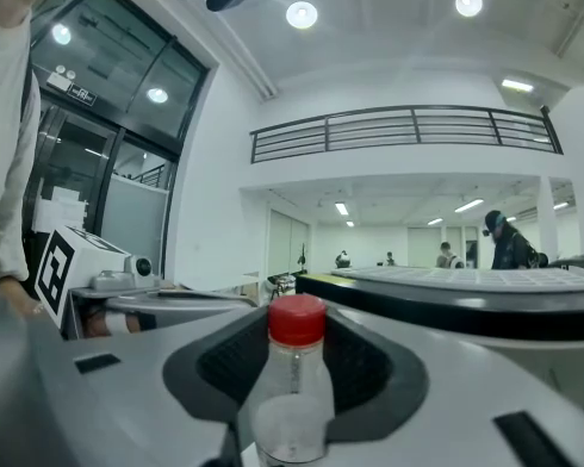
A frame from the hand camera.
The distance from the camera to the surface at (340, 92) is 294.8 centimeters.
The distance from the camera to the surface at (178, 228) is 226.5 centimeters.
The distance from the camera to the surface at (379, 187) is 337.4 centimeters.
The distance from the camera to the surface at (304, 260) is 597.1 centimeters.
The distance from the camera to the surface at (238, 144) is 328.4 centimeters.
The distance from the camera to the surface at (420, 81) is 231.0 centimeters.
